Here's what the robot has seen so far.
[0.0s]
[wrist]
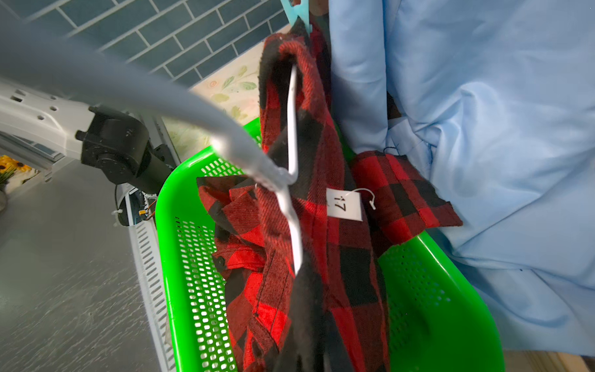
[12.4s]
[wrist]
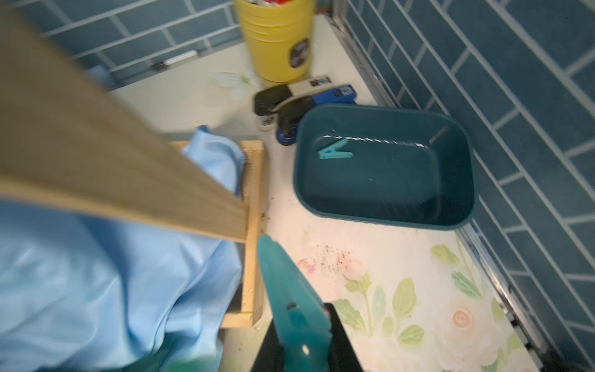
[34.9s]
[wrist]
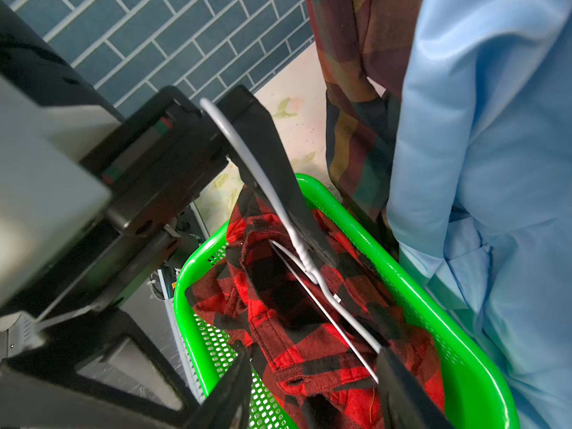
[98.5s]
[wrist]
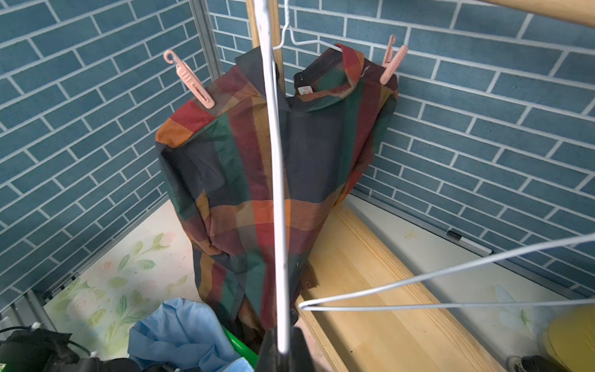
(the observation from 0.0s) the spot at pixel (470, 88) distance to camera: 0.22 meters
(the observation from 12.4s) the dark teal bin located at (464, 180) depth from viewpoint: 0.32 meters
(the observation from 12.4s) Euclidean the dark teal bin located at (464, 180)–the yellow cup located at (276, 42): 0.34 meters
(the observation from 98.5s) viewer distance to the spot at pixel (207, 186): 0.41 meters
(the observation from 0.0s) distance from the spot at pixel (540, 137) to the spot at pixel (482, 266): 0.13 meters
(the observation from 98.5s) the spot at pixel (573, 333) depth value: 0.46 meters
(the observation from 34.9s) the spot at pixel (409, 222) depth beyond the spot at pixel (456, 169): 0.05 meters
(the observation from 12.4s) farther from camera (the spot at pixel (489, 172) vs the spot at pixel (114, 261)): the spot at pixel (489, 172)
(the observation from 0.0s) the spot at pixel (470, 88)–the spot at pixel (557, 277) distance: 0.19 meters
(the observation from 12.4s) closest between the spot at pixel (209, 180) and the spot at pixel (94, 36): the spot at pixel (209, 180)
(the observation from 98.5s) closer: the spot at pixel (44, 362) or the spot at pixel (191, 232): the spot at pixel (44, 362)
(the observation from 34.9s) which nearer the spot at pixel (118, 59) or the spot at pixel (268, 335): the spot at pixel (268, 335)
